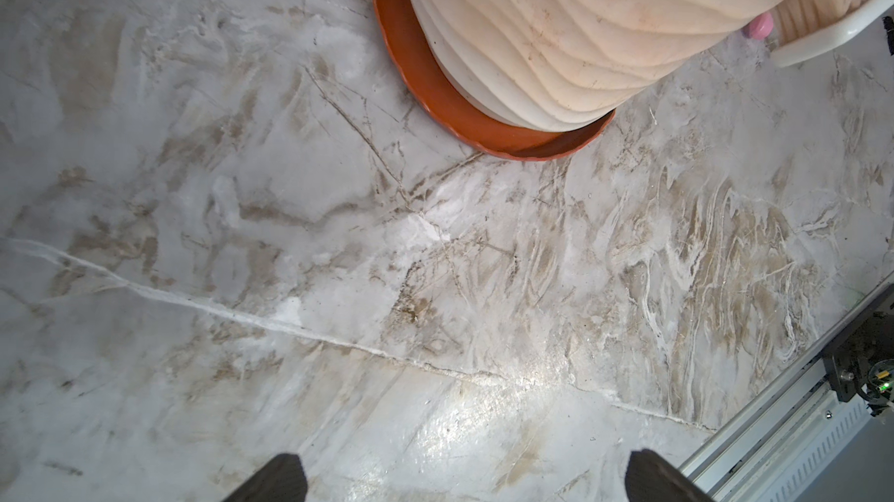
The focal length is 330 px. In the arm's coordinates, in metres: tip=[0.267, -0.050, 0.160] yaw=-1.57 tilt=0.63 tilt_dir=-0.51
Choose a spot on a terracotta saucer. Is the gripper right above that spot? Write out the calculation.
Terracotta saucer: at (445, 107)
Going straight down, the gripper lands at: (396, 371)
Offset right in the picture ≈ 0.030 m
Offset up in the picture ≈ 0.177 m
Picture right, in the arm's axes = (cos(yaw), sin(yaw)) = (cos(-1.57), sin(-1.57)) = (0.001, -1.000)
Picture up, in the arm's axes = (-sin(yaw), cos(yaw)) = (1.000, 0.001)
Move = offset right * picture right + offset up * picture up = 0.030 * (0.001, -1.000) + 0.177 * (1.000, 0.001) = (0.177, -0.030) m
Goal = tip + move = (0.267, -0.050) + (0.177, -0.030) = (0.444, -0.080) m
Length of the move = sqrt(0.177^2 + (-0.030)^2) = 0.180 m
Lined up (within 0.02 m)? 0.180 >= 0.02, so no
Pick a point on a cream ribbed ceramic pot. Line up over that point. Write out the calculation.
Cream ribbed ceramic pot: at (563, 41)
Going straight down, the gripper lands at: (396, 371)
Offset right in the picture ≈ 0.062 m
Offset up in the picture ≈ 0.162 m
Picture right, in the arm's axes = (cos(yaw), sin(yaw)) = (cos(-1.57), sin(-1.57)) = (0.001, -1.000)
Picture up, in the arm's axes = (-sin(yaw), cos(yaw)) = (1.000, 0.001)
Move = offset right * picture right + offset up * picture up = 0.062 * (0.001, -1.000) + 0.162 * (1.000, 0.001) = (0.162, -0.062) m
Goal = tip + move = (0.267, -0.050) + (0.162, -0.062) = (0.429, -0.112) m
Length of the move = sqrt(0.162^2 + (-0.062)^2) = 0.173 m
Lined up already (within 0.02 m)? 0.173 >= 0.02, so no
